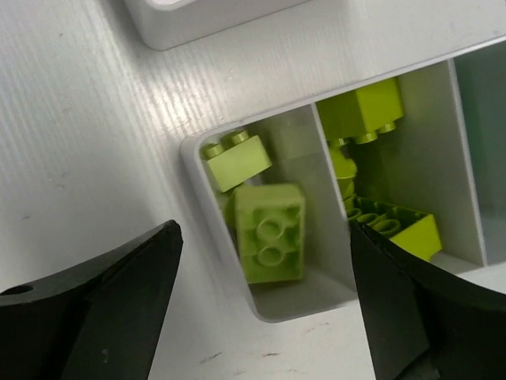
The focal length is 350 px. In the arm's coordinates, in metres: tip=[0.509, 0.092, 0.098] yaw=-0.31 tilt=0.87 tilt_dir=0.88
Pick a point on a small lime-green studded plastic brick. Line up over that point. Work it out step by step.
Small lime-green studded plastic brick: pixel (271, 211)
Spot straight below the gripper: (247, 220)
Offset right in the picture ≈ 0.013 m
Offset up in the picture ≈ 0.003 m
Picture right, in the arm's axes = (cos(yaw), sin(yaw)) = (cos(-0.31), sin(-0.31)) = (0.952, -0.305)
Picture up, in the arm's axes = (-sin(yaw), cos(yaw)) = (0.305, 0.952)
Move = offset right · picture right + offset up · picture up = 0.013 · (0.952, -0.305) + 0.003 · (0.305, 0.952) = (0.013, -0.001) m
Target = tip + move = (0.509, 0.092) + (0.013, -0.001) = (0.522, 0.091) m
Distance to move = √(0.013² + (-0.001)²) = 0.013 m
Lined up to begin with (within 0.02 m)? 0.013 < 0.02, so yes
